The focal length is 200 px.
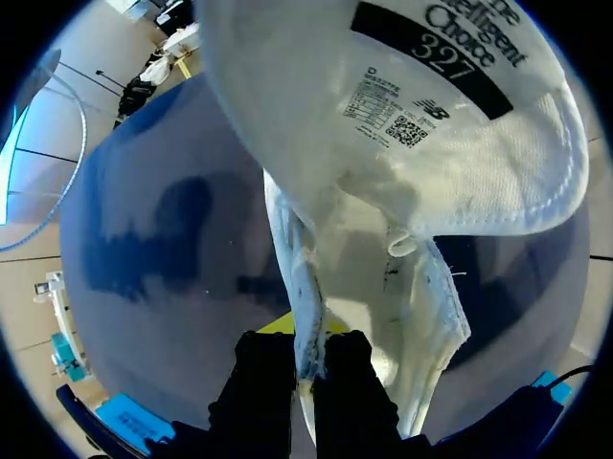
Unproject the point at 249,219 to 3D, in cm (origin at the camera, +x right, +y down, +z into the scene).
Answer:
(-5.1, -1.4, 18.4)

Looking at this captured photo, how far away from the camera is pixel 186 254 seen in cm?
19.4

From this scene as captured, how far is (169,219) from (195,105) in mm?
151

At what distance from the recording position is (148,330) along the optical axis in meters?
0.207

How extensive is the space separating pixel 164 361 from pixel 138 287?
0.121m

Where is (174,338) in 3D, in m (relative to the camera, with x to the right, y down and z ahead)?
(-0.170, 0.136, 0.199)

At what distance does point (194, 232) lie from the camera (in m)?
0.192

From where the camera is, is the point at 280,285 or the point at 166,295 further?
the point at 166,295

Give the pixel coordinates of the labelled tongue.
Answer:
(402, 86)

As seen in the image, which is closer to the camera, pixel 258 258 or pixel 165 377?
pixel 258 258

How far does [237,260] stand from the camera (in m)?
0.185

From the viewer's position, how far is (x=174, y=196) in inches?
7.76

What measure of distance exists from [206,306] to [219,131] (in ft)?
0.631

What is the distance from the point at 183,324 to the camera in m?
0.196

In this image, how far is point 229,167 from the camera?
0.187 metres

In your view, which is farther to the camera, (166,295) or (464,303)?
(166,295)

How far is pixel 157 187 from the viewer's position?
0.662 ft
